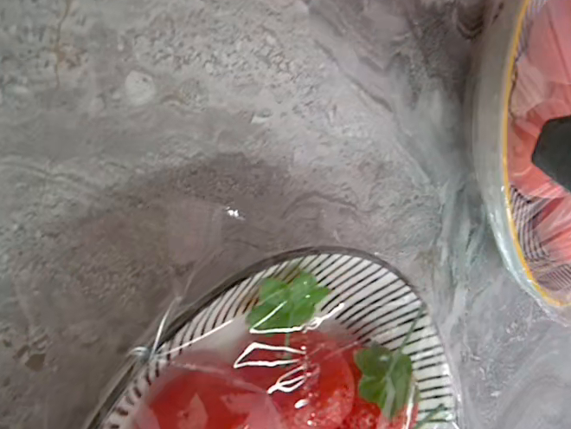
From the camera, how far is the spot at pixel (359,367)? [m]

The camera is 0.221 m from the spot at pixel (359,367).

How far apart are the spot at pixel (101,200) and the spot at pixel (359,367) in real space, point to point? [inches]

It's about 4.3 in.

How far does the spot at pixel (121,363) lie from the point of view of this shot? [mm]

About 191 mm.

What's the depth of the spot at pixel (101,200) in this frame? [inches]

7.2 in or so.

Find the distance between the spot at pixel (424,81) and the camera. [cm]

That's 30.2 cm.

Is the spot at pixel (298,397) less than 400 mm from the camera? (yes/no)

Yes

